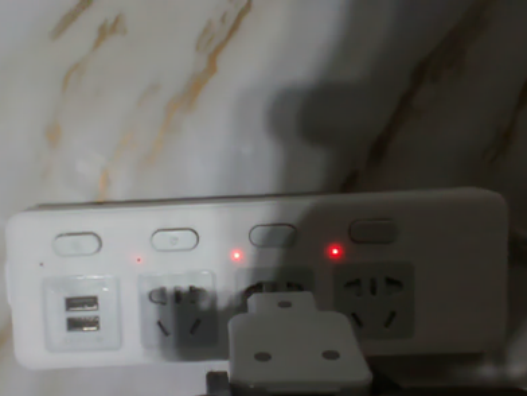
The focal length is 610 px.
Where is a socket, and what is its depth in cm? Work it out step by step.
Location: (374, 284)
Endpoints: (334, 301), (413, 301)
Span in pixels = 413 - 334 = 79 px
Physical span ≈ 3.4 cm
Distance from the camera = focal length * physical span / span in pixels = 610 * 3.4 / 79 = 26.3 cm
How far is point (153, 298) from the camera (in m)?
0.261
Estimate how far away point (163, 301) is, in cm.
26.1
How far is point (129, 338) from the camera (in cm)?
26.4
